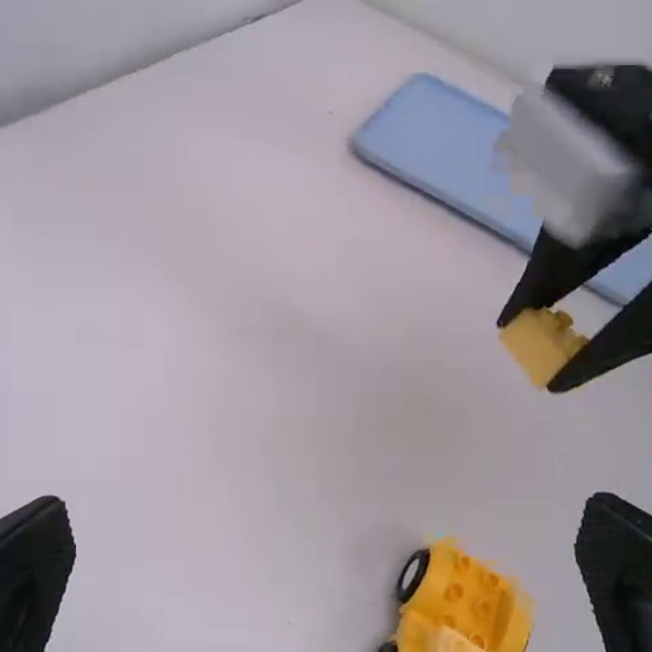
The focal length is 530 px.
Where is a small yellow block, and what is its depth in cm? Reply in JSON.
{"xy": [538, 345], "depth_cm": 23.3}
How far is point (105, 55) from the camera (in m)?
0.478
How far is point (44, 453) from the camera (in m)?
0.260
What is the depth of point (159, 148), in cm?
43.9
